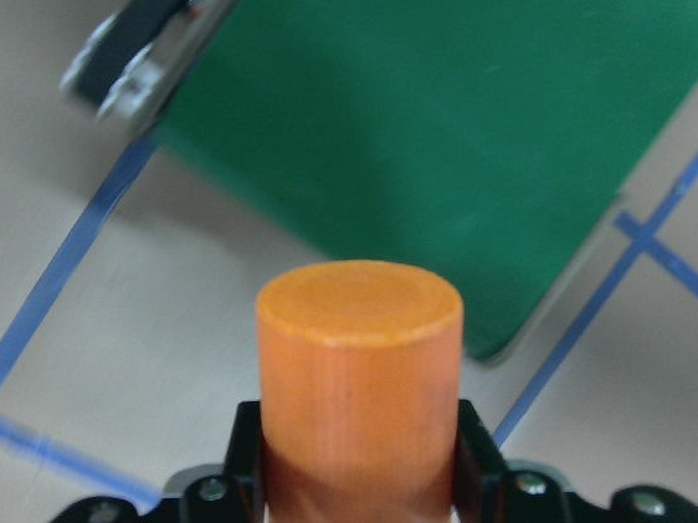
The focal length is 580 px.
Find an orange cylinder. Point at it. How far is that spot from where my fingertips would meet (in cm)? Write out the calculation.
Where the fingertips would meet: at (352, 433), depth ≈ 16.0 cm
Orange cylinder: at (360, 336), depth ≈ 11.6 cm
Ahead = object depth - fingertip depth = 11.6 - 16.0 = -4.4 cm
Right of the fingertips ≈ -0.2 cm
Down from the fingertips ≈ -3.5 cm
Total distance = sqrt(ahead^2 + right^2 + down^2) = sqrt((-4.4)^2 + (-0.2)^2 + (-3.5)^2) = 5.6 cm
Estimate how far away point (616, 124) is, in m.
0.210
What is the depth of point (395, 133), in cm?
19.5
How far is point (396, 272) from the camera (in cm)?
14.4
